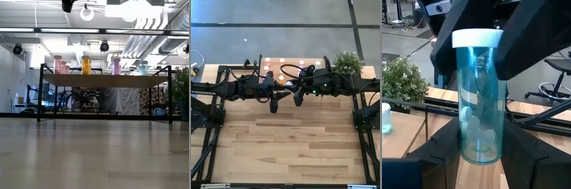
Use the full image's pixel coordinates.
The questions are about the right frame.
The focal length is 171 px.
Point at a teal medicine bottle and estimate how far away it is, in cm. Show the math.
Position in the image: (478, 99)
Endpoints: (476, 28), (486, 164)
Size in the image = √((486 - 476)² + (164 - 28)²) = 136 px
True size ≈ 6.8 cm
Depth = focal length · true size / size in the image = 171 · 6.8 / 136 = 8.5 cm
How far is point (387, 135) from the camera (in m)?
0.343
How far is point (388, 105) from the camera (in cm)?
32.7
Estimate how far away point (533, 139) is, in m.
0.074
